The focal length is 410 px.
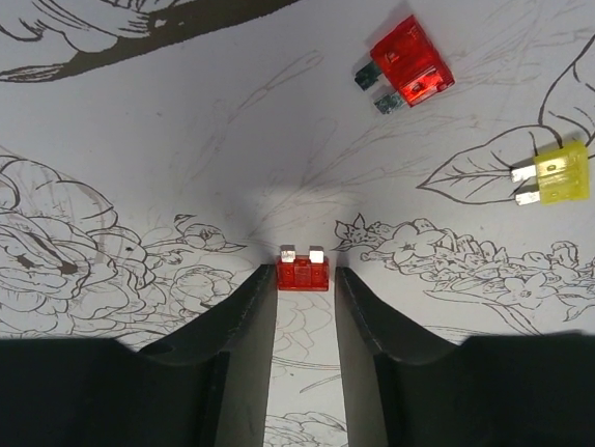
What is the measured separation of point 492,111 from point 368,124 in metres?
0.03

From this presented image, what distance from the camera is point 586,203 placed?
12.1 centimetres

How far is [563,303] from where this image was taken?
0.15 m

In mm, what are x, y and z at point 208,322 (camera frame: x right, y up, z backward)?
(-20, -22, -91)

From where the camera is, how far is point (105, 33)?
0.315 feet

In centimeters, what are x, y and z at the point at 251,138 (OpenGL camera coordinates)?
(-1.3, 2.4, -11.3)

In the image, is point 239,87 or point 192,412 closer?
point 192,412

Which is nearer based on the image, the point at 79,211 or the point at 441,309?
the point at 79,211

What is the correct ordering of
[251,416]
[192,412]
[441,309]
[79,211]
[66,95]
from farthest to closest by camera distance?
1. [441,309]
2. [79,211]
3. [66,95]
4. [251,416]
5. [192,412]

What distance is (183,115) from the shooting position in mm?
110

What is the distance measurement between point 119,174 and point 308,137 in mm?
59

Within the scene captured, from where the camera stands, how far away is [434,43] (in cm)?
9.2

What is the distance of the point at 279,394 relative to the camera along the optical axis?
22.4cm

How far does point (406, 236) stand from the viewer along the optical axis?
13.6cm

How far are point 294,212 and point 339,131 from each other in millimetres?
32

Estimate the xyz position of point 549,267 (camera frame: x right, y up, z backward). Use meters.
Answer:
(0.090, -0.016, -0.141)

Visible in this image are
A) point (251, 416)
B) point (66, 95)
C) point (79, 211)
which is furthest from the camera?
point (79, 211)

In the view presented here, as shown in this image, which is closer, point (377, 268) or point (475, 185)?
point (475, 185)

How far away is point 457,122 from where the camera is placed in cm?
10.6

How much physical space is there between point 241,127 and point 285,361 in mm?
128

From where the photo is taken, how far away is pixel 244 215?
13.3cm

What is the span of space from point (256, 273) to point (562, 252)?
0.343 ft

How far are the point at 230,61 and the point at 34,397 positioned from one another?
0.09 metres
